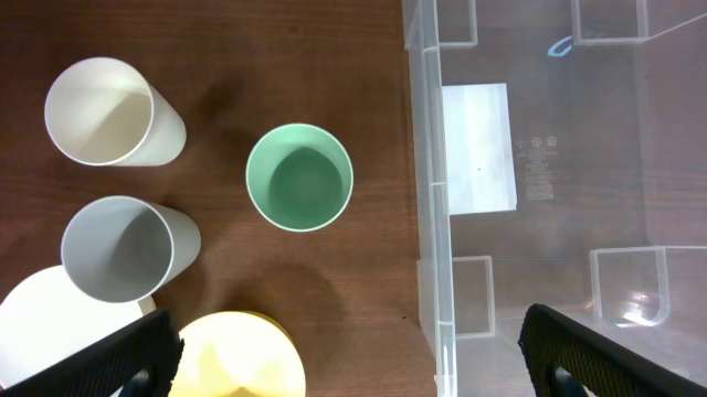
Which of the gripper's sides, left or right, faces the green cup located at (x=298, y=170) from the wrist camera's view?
left
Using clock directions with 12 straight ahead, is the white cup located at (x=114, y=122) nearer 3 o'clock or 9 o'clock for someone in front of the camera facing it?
3 o'clock
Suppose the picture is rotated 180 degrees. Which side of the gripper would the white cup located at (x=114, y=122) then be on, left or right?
right
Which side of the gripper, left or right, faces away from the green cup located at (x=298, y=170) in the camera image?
right
